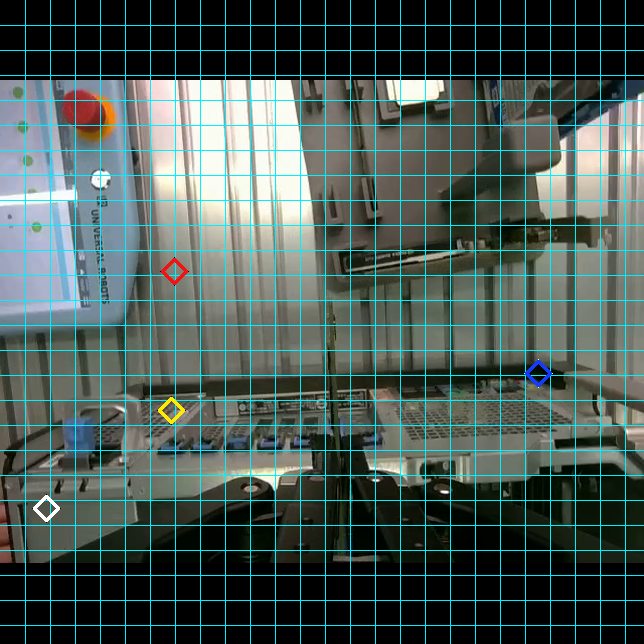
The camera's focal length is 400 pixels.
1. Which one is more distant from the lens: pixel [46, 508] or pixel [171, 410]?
Pixel [171, 410].
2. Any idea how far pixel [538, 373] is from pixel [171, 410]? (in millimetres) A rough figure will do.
About 331 mm.
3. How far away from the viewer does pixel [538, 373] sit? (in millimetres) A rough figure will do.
About 365 mm.
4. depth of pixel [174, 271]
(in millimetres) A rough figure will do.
About 377 mm.
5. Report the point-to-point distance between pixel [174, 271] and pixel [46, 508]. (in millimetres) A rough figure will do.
About 219 mm.
